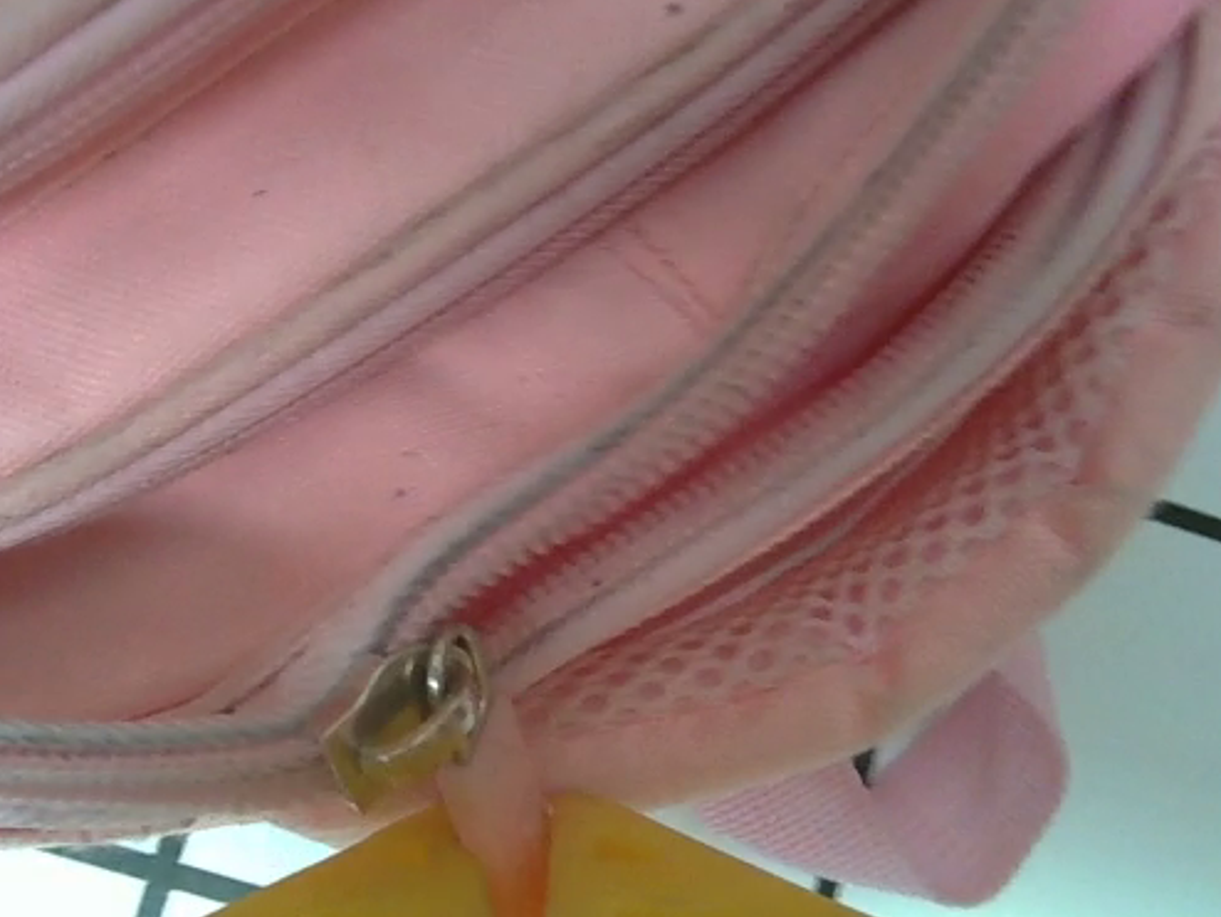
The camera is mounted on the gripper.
Operator: Measure longest side of the metal zip slider. [cm]
Robot: 2
